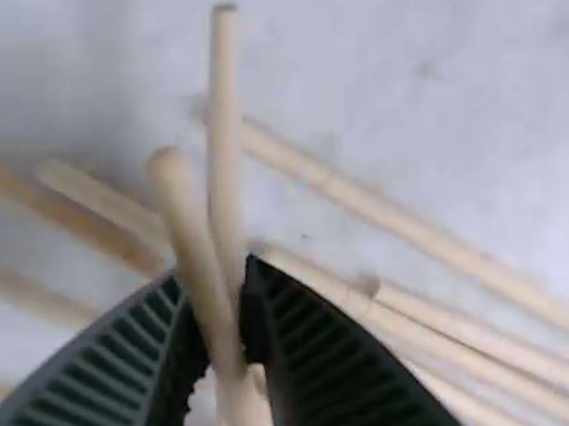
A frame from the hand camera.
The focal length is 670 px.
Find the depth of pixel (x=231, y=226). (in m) about 0.139 metres
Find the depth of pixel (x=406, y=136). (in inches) about 5.3 inches
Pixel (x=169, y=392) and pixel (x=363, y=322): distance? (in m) about 0.065 metres
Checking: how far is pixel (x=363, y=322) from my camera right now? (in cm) about 15.4 centimetres
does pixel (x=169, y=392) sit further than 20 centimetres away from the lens no
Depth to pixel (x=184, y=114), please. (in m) about 0.131 metres
